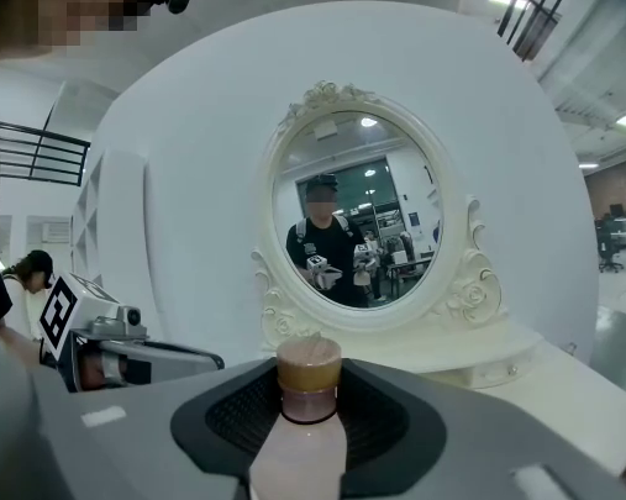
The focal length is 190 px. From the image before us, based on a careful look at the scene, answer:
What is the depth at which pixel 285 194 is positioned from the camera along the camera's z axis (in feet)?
1.78

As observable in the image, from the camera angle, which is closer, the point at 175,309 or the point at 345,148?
the point at 345,148

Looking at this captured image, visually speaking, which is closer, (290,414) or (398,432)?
(398,432)

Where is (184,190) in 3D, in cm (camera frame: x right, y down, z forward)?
(-53.6, -25.9, 69.2)

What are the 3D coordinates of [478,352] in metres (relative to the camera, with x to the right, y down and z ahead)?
(0.346, 0.204, 0.275)

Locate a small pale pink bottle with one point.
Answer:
(296,464)

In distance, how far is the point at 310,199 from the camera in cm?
52.9

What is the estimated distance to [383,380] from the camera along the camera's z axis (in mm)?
67

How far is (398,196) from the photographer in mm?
463

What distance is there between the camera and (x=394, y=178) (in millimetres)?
465

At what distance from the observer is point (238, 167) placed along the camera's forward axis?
58.9 cm

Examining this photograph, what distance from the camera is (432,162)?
1.345 ft

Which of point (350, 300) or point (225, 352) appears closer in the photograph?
point (350, 300)

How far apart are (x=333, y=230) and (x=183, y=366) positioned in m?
0.45

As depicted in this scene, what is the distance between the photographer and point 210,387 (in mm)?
59

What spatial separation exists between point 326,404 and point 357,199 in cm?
48.5

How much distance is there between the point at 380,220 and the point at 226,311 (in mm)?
584

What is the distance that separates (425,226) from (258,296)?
0.51m
